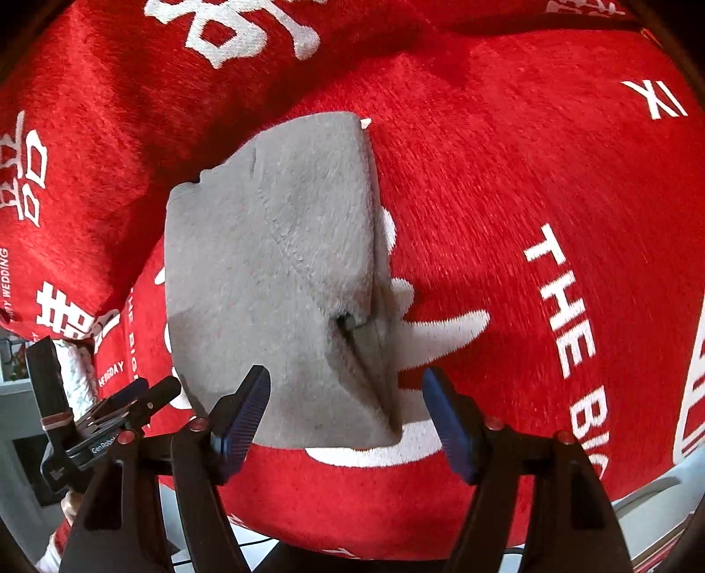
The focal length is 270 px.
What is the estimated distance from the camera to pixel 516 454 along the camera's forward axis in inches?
2.48

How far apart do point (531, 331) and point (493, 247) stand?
0.203 feet

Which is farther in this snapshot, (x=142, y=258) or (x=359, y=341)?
(x=142, y=258)

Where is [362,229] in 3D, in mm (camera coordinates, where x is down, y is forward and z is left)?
(-46, 178, -9)

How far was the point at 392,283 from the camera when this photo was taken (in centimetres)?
18.8

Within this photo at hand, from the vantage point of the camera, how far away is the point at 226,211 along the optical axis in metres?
0.229

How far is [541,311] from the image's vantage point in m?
0.148

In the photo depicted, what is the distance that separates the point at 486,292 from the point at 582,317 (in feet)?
0.249

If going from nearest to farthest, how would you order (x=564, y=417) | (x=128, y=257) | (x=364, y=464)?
1. (x=564, y=417)
2. (x=364, y=464)
3. (x=128, y=257)

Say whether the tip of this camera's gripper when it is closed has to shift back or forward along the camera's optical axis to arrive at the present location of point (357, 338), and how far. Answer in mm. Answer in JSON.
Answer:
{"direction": "forward", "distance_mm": 51}

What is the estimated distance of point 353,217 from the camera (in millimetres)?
180

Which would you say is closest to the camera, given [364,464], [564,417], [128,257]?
[564,417]

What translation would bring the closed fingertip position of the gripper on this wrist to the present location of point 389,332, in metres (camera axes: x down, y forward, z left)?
(-0.013, 0.054, -0.026)

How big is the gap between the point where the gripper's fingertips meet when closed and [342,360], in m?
0.047

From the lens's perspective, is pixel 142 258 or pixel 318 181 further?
pixel 142 258

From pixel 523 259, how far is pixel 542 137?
0.109m

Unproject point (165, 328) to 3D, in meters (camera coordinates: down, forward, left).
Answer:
(0.046, 0.336, 0.275)

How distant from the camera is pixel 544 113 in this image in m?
0.143

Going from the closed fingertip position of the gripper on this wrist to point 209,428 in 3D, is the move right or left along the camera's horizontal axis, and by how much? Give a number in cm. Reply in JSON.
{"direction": "left", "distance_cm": 4.9}

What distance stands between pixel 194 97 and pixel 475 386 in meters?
0.331

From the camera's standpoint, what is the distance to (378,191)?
193 mm

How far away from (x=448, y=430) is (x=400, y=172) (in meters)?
0.181

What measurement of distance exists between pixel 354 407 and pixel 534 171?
21.6 cm

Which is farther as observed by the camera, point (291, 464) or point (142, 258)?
point (142, 258)

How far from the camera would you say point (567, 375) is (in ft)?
0.445

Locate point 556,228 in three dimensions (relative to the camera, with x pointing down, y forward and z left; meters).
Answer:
(-0.048, 0.146, -0.145)

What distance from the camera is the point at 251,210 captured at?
0.709ft
